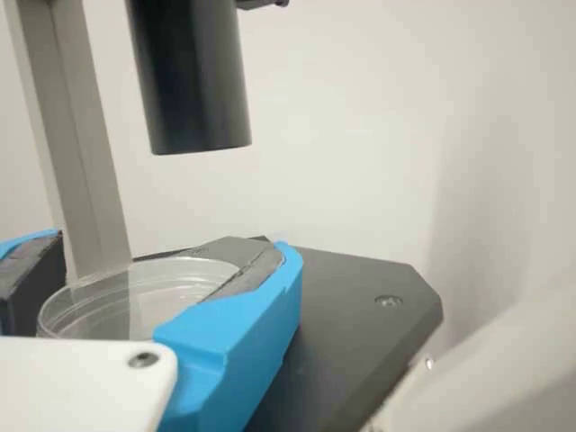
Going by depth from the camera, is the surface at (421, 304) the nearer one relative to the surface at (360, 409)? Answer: No
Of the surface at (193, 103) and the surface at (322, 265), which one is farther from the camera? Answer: surface at (322, 265)
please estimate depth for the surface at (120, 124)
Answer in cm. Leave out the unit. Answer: 81.5
